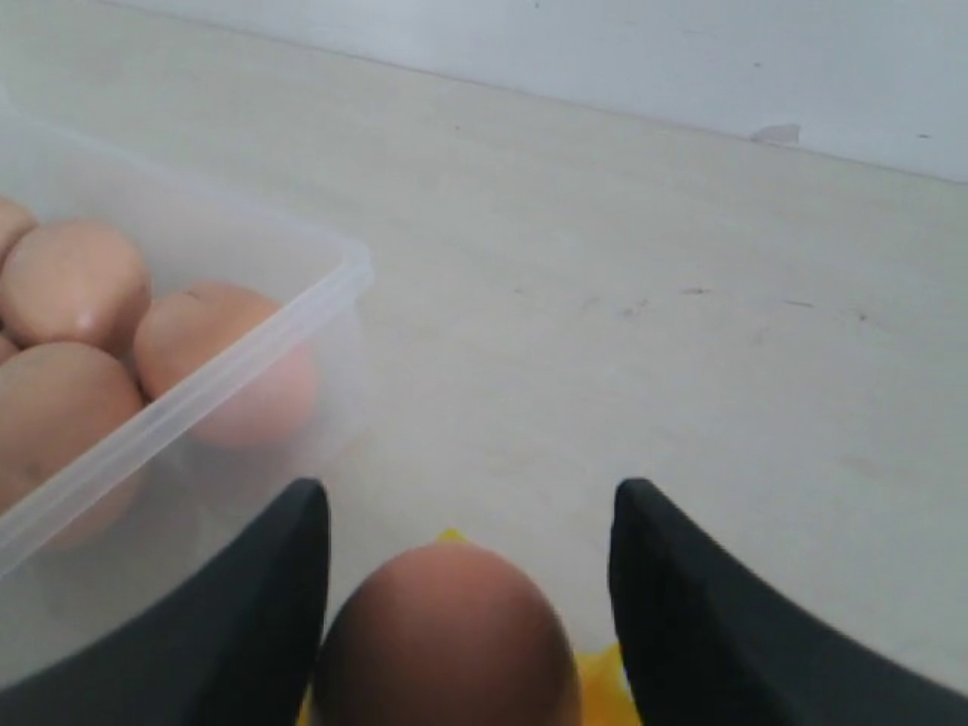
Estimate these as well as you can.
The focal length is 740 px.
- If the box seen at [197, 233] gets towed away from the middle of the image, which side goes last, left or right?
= right
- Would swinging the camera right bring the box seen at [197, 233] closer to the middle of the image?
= no
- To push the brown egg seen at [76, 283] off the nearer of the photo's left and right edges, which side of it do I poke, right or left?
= right
